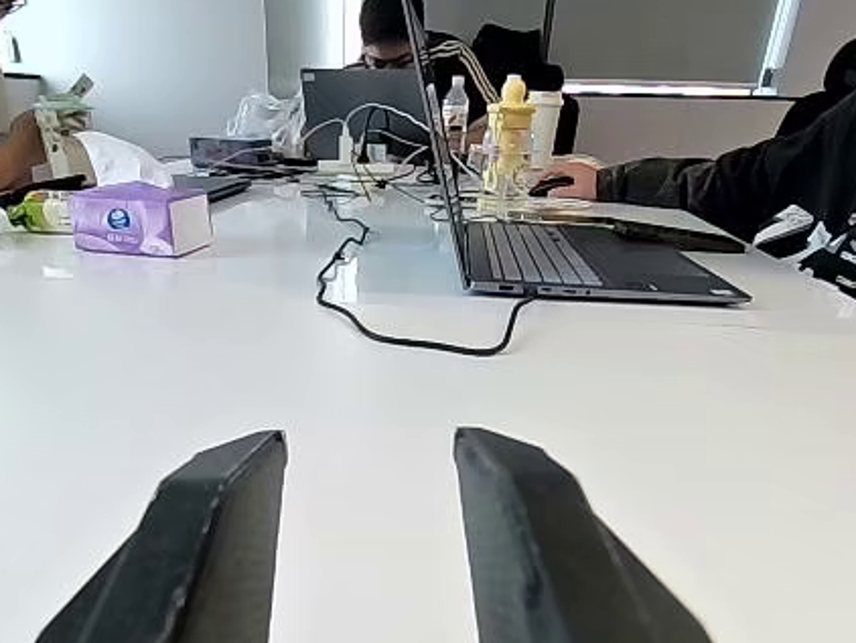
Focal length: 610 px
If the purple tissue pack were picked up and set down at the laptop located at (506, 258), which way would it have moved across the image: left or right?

right

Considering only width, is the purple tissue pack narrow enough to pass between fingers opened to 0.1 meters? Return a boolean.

True

